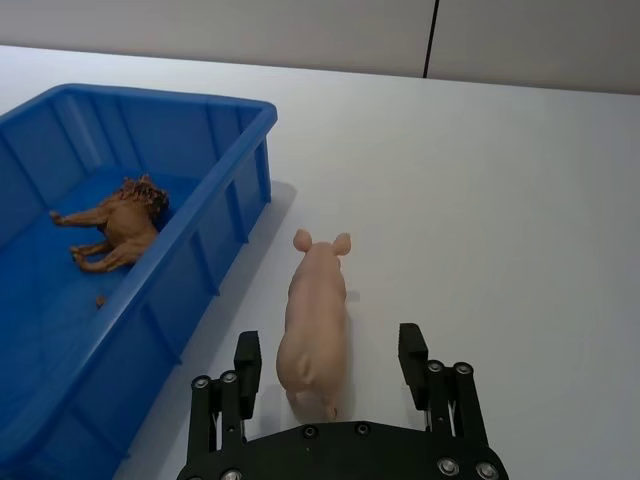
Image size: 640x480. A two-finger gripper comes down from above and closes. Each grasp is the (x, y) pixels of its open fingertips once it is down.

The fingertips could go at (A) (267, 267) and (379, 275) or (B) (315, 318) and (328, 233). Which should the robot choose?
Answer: A

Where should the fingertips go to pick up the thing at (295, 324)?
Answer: [[268, 321], [365, 326]]

